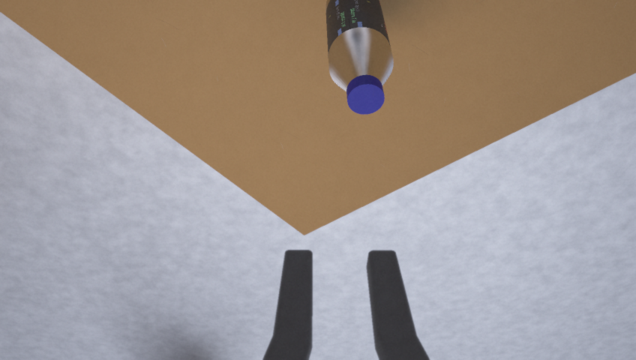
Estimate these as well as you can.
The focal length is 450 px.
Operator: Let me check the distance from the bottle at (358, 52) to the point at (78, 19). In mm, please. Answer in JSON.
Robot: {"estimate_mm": 315}
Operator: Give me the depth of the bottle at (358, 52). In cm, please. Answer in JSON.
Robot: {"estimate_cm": 37.5}
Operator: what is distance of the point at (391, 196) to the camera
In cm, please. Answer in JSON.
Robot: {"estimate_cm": 174.2}
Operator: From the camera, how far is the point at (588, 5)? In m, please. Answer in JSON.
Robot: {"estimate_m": 0.479}
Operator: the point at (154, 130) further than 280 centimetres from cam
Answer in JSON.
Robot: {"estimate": false}
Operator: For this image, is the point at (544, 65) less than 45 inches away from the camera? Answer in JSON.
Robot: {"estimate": true}
